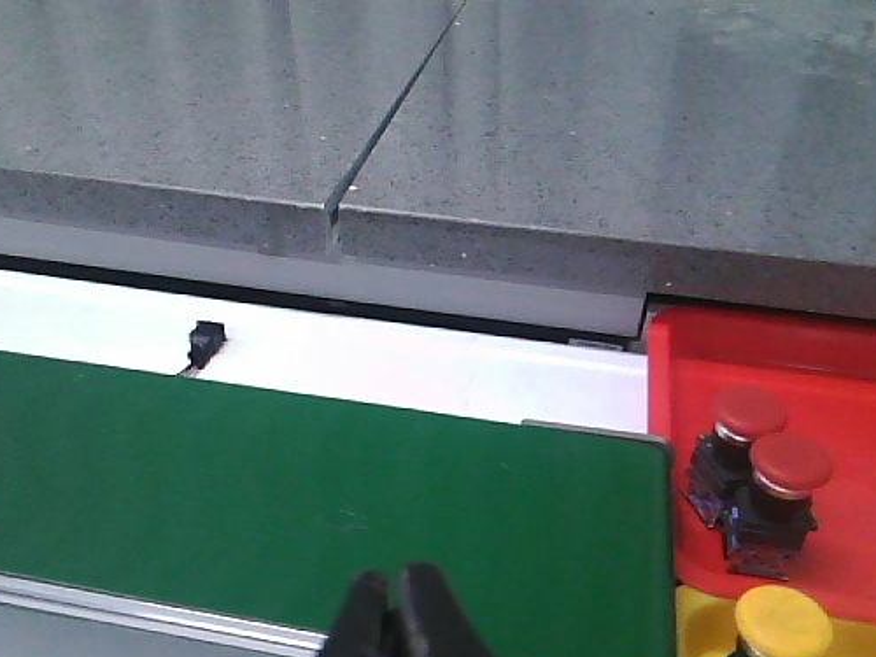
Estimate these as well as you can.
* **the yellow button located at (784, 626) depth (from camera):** 35 centimetres
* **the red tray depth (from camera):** 58 centimetres
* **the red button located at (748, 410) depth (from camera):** 45 centimetres
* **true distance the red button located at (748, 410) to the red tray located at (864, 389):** 18 centimetres
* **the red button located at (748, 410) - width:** 4 centimetres
